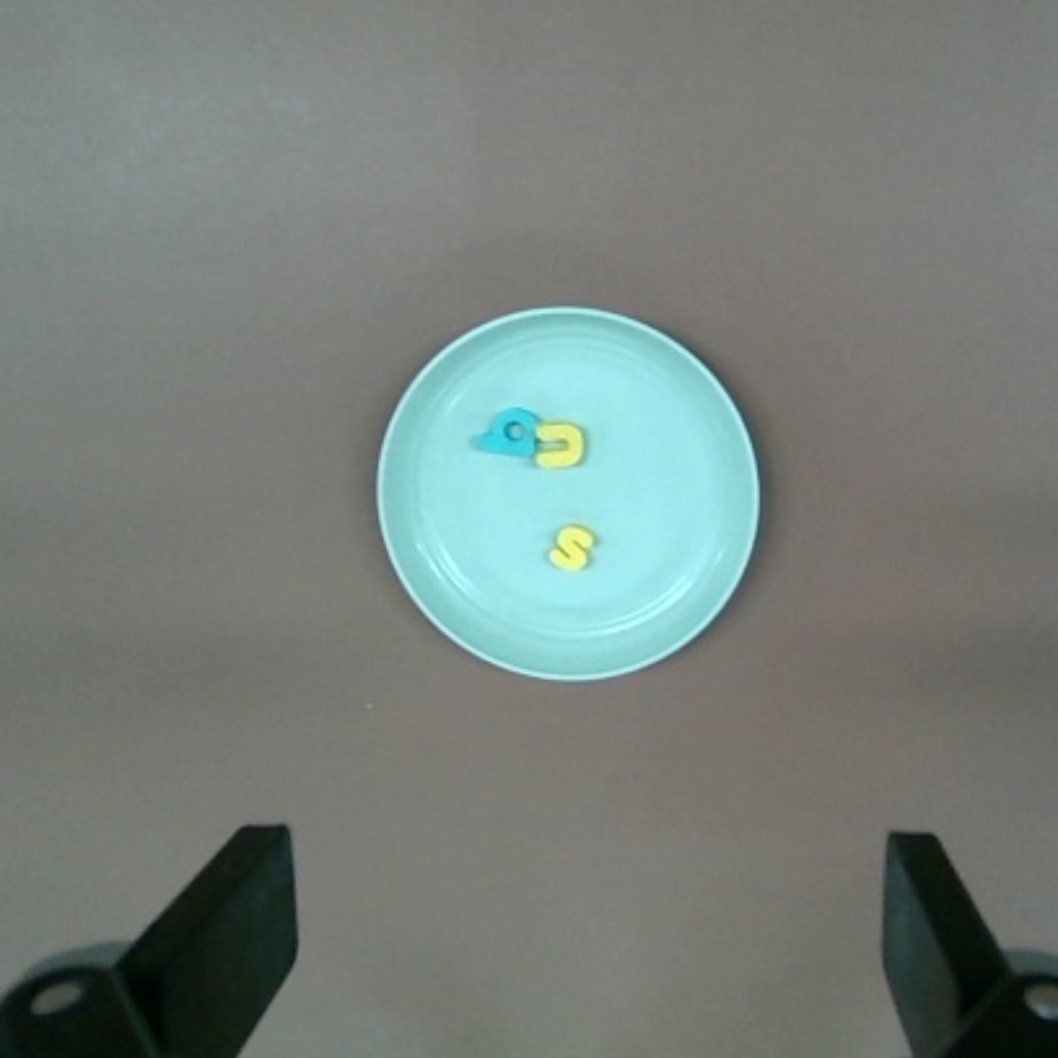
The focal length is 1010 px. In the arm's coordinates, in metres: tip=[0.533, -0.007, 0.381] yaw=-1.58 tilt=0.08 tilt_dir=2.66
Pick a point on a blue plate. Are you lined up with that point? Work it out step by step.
Blue plate: pixel (662, 486)
Where the gripper would land: (663, 468)
Gap right in the picture ≈ -0.001 m
Gap up in the picture ≈ -0.009 m
Picture right, in the arm's axes = (cos(yaw), sin(yaw)) = (cos(-1.58), sin(-1.58)) = (-0.009, -1.000)
Picture up, in the arm's axes = (-sin(yaw), cos(yaw)) = (1.000, -0.009)
Move = gap right × picture right + gap up × picture up = -0.001 × (-0.009, -1.000) + (-0.009) × (1.000, -0.009) = (-0.009, 0.001) m
New position = tip + move = (0.533, -0.007) + (-0.009, 0.001) = (0.524, -0.006) m
Length of the move = √((-0.009)² + 0.001²) = 0.009 m
Lined up (within 0.02 m)? 0.009 < 0.02, so yes
